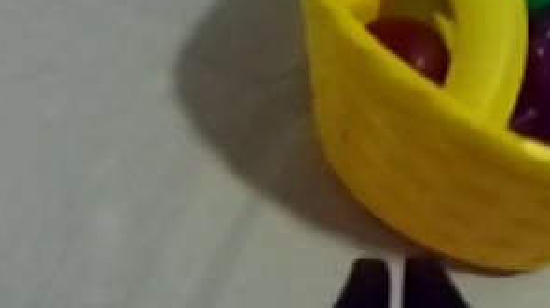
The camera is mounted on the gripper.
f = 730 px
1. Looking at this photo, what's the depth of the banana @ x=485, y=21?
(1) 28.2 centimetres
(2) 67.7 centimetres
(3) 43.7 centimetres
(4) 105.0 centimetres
1
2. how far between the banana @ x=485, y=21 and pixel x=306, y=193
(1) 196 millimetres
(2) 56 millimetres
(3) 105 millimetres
3
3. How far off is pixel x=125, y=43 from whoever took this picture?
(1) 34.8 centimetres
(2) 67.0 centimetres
1
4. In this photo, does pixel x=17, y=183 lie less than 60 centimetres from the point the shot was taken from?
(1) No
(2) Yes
2
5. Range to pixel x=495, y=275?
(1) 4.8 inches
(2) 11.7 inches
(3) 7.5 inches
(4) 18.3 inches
2
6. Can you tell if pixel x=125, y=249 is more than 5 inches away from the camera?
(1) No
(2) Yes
2
